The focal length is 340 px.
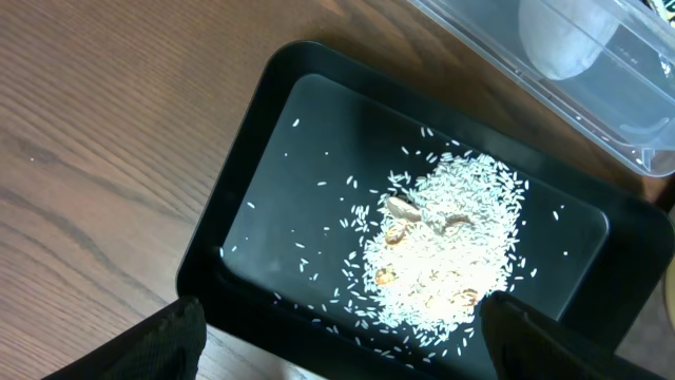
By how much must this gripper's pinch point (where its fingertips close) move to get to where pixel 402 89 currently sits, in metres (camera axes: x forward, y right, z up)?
(0.108, 0.038, 0.094)

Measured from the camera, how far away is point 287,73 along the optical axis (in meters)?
0.223

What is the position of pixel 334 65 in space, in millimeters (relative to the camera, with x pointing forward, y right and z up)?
(217, -3, 79)

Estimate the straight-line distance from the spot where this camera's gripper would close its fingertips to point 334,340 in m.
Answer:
0.178

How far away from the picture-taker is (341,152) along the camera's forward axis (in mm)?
243

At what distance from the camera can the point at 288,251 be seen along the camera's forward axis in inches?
9.92

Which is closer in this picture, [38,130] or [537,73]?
[537,73]

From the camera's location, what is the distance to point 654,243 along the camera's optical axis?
0.701ft

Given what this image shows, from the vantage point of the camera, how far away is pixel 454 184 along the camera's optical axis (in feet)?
0.791

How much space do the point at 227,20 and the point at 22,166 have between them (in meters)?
0.188

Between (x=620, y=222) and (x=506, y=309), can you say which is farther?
(x=620, y=222)

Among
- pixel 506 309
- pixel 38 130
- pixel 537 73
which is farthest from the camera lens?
pixel 38 130

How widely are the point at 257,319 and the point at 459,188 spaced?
0.170 metres

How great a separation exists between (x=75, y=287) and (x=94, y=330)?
0.037m

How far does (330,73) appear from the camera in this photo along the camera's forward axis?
0.230 metres

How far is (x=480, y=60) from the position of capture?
23.7 centimetres

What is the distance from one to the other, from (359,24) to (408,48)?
3.8 cm

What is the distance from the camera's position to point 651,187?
0.792 feet

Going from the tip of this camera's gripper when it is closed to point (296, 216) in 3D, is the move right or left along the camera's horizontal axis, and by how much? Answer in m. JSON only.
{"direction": "left", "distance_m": 0.030}

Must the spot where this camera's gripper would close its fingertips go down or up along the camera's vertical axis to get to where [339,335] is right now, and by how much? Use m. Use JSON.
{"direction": "down", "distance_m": 0.075}

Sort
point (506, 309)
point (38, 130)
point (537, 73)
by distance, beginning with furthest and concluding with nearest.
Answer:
point (38, 130) → point (537, 73) → point (506, 309)

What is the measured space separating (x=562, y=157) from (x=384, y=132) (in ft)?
0.423

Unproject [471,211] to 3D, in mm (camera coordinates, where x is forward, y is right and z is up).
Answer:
(241, 93, -15)

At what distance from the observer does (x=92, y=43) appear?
243 millimetres

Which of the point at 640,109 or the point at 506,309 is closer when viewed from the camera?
the point at 506,309

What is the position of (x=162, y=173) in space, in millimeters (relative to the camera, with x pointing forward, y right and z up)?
(252, -131, 13)

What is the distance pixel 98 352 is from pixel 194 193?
200 millimetres
